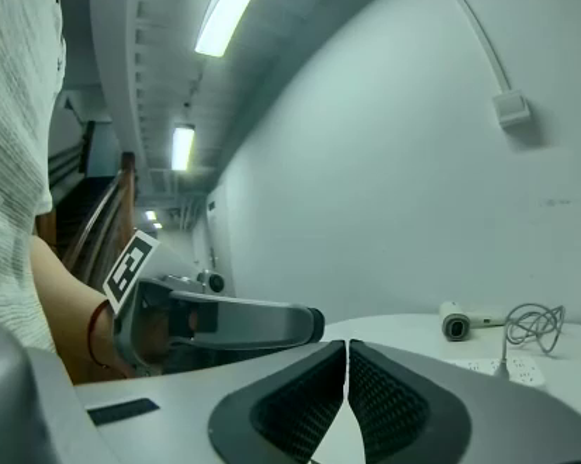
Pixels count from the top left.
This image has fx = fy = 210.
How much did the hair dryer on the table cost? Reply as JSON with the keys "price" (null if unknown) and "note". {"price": null, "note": "The photo can't show what the hair dryer cost."}
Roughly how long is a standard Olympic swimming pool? An Olympic swimming pool is 50 metres long.
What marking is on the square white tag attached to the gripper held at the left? A blocky black-and-white marker pattern
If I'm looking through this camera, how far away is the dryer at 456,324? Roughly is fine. 37 cm
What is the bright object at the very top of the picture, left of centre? A ceiling light
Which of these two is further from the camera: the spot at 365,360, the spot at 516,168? the spot at 516,168
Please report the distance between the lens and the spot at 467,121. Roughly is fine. 43 cm
